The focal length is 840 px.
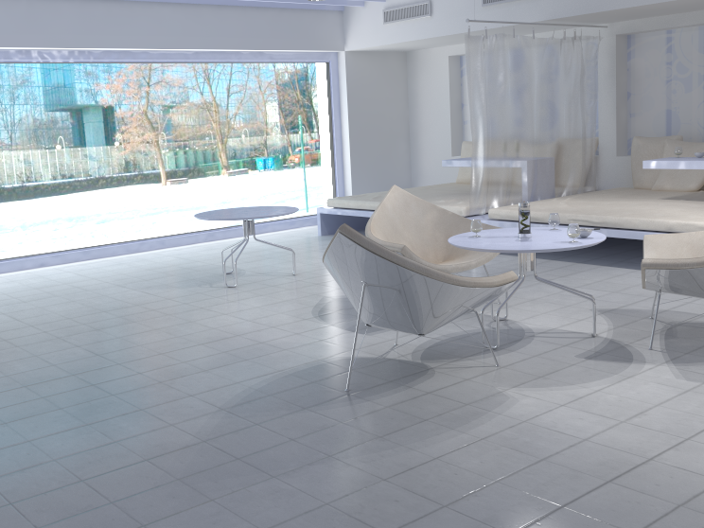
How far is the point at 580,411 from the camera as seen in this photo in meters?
3.43

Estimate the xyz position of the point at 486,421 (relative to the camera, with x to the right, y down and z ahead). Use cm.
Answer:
(53, 62, 336)

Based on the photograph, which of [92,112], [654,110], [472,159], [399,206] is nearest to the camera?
[399,206]

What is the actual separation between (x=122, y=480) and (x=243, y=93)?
857 centimetres

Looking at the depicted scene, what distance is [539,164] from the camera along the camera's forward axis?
25.7ft

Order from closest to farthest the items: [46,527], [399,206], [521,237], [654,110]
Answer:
[46,527] → [521,237] → [399,206] → [654,110]

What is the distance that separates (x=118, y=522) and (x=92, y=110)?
780 centimetres

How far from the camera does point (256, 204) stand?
11.3 m

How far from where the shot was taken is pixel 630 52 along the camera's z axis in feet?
27.3

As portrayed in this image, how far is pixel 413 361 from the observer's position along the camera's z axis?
4211mm

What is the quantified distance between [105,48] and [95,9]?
1.19 feet

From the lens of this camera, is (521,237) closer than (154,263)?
Yes

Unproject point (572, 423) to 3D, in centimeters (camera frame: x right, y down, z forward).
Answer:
(86, 62, 330)

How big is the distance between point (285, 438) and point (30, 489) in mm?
940

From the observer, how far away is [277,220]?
953 centimetres

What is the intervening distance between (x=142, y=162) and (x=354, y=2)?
10.5 ft

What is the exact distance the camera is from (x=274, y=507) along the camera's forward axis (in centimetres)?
270

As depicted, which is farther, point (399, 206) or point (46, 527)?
point (399, 206)

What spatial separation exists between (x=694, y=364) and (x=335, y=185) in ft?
21.3

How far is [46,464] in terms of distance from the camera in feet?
10.3

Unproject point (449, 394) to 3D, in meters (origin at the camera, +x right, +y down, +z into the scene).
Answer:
(0.43, 0.57, 3.71)

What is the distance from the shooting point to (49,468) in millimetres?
3083
